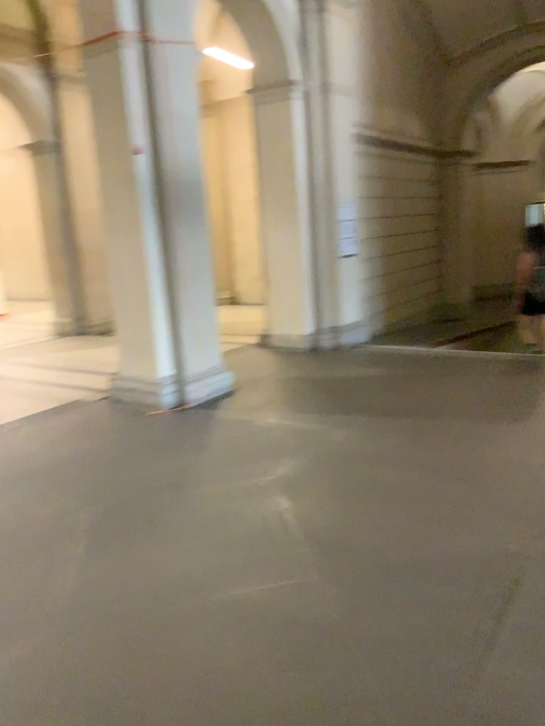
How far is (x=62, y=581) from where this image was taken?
2.86 metres

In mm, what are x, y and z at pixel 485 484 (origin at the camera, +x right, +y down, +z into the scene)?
(1259, 765, 3551)

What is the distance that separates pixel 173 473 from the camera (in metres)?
4.04

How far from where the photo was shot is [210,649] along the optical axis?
2.31 m

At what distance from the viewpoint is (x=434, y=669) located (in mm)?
2127

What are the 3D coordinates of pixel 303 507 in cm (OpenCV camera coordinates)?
(18, 87, 343)

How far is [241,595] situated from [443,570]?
0.91m

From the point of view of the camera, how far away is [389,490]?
3568mm

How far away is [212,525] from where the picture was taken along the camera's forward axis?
3.31 m

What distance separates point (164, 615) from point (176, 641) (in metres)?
0.18

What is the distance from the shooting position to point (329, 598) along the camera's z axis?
2.57 metres

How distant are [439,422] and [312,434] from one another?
1.00 m

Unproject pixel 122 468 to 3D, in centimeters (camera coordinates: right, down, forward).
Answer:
(-104, 79, 420)

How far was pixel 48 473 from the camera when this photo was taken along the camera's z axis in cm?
422

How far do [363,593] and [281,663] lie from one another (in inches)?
21.2

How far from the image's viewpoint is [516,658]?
2154 millimetres
